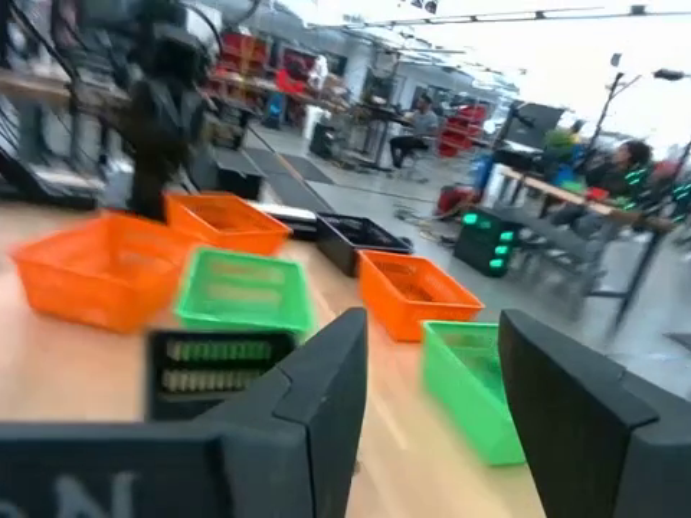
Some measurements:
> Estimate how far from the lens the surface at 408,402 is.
42.1cm.
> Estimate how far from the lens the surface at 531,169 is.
331.0cm.
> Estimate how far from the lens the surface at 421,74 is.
447.2cm.
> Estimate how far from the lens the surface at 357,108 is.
471.5cm.
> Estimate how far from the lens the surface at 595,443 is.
6.2cm.
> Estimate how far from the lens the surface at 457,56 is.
439.3cm.
